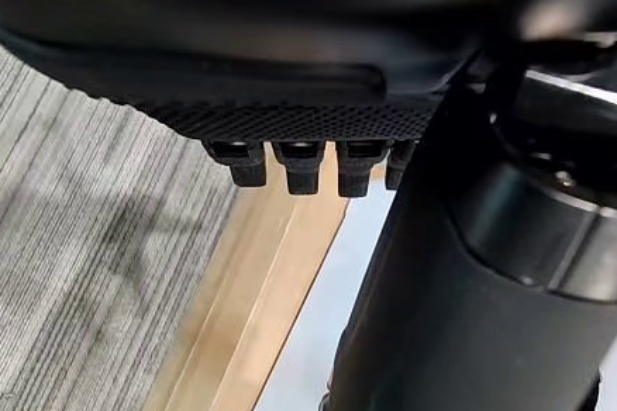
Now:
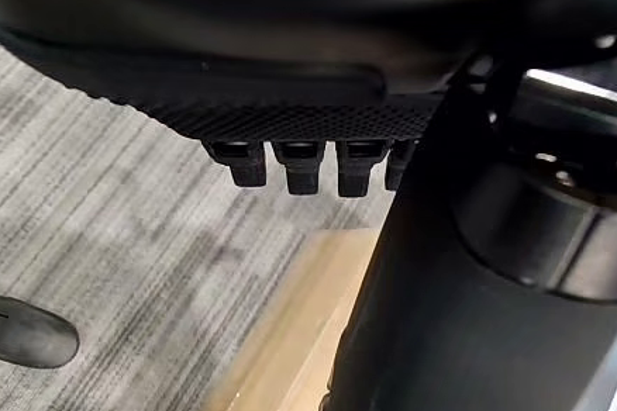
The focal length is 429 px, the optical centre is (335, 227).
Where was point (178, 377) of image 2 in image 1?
[159, 291]
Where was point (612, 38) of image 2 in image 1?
on the gripper
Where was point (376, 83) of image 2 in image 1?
on the gripper
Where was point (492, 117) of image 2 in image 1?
on the gripper
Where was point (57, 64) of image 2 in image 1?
on the gripper
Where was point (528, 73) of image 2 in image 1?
on the gripper
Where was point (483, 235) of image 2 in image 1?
on the gripper
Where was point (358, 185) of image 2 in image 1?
on the gripper
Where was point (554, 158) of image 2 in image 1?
on the gripper
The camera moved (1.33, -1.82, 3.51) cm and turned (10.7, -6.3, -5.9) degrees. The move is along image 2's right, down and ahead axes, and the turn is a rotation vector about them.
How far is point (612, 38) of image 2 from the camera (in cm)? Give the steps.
Match in image 1: it moves with the camera, so can't triangulate
Depth ≈ 5.3 cm
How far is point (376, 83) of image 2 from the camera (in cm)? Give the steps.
Match in image 1: it moves with the camera, so can't triangulate
Depth ≈ 6.5 cm
